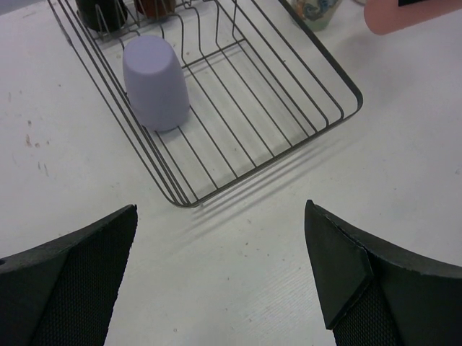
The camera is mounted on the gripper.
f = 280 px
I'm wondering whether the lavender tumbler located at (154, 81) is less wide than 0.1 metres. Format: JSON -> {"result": true}
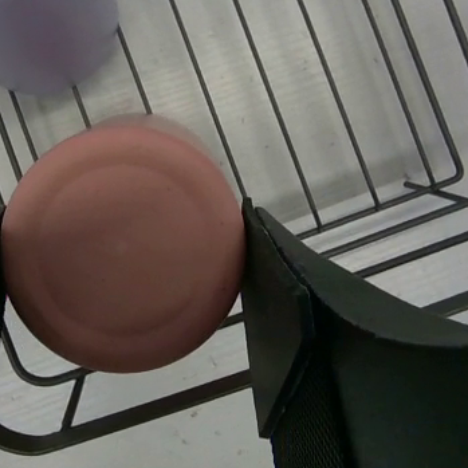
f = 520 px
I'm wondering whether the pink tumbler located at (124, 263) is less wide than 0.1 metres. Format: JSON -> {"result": true}
